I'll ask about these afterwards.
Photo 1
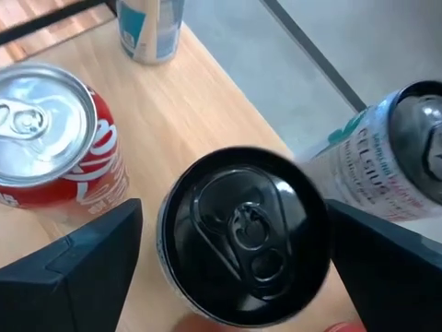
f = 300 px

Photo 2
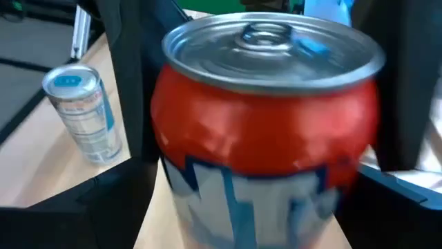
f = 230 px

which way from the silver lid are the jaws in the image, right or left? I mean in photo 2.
Right
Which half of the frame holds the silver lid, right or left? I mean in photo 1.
Left
